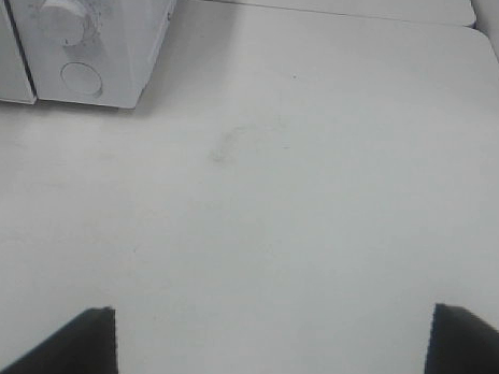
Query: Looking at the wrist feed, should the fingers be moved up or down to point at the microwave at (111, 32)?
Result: In my own camera frame, to point at the microwave I have to go up.
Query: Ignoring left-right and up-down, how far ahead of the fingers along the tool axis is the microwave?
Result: The fingertips would draw level with the microwave after a forward move of 36.3 cm.
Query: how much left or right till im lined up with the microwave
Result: Seen from the wrist camera, the microwave is offset from the fingertips by 12.4 cm left.
